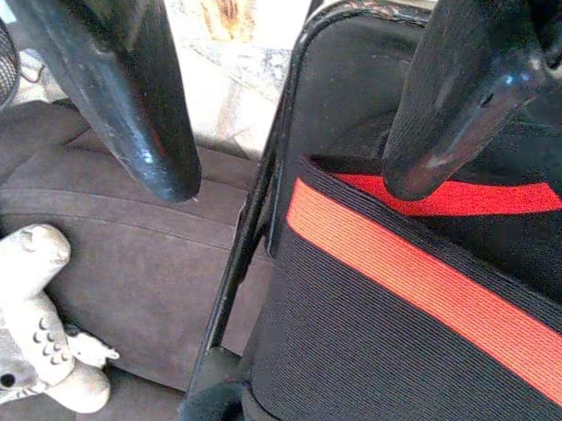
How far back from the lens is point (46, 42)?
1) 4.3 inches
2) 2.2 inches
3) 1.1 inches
2) 2.2 inches
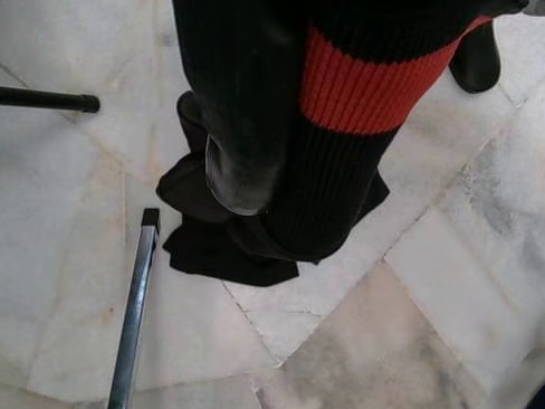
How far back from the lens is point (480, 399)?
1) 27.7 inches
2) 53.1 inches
1) 27.7 inches
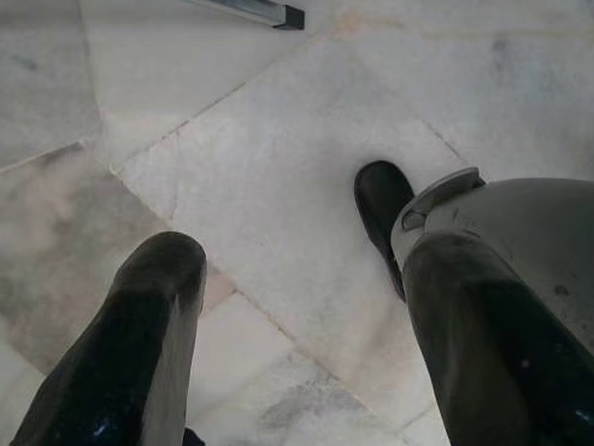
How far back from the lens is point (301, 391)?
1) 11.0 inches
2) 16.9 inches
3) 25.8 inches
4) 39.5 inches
3) 25.8 inches
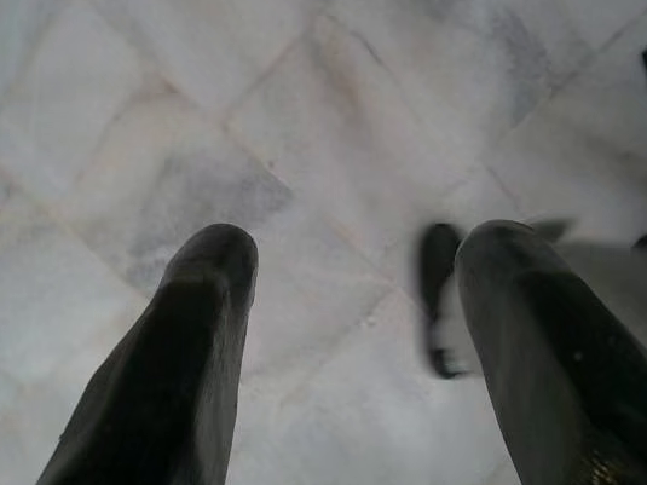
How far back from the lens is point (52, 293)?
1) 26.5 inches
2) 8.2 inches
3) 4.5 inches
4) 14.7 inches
1) 26.5 inches
